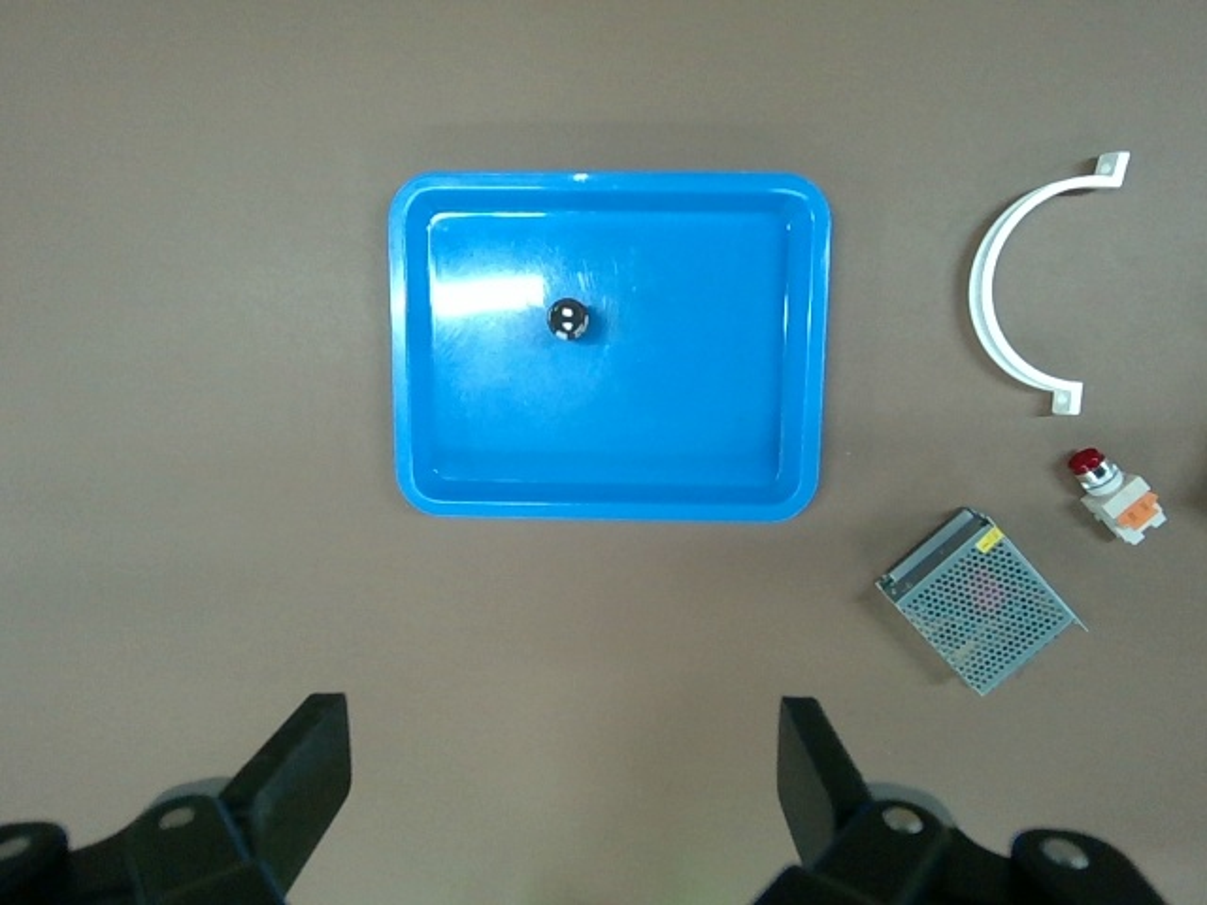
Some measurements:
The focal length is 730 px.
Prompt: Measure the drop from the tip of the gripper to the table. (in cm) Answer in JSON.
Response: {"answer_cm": 44.6}

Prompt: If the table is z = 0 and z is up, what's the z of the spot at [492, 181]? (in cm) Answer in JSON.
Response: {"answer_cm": 2.6}

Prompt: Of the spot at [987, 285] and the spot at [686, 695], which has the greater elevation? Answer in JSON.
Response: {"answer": "spot at [987, 285]"}

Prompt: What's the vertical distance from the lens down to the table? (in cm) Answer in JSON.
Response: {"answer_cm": 59.8}

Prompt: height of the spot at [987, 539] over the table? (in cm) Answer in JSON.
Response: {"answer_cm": 3.9}

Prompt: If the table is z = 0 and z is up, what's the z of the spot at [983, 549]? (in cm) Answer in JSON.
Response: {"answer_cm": 3.8}

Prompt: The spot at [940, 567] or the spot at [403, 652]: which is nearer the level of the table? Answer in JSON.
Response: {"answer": "spot at [403, 652]"}

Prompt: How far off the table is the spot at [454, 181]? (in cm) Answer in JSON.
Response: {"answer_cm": 2.7}

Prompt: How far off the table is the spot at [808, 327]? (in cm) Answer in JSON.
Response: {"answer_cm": 2.3}

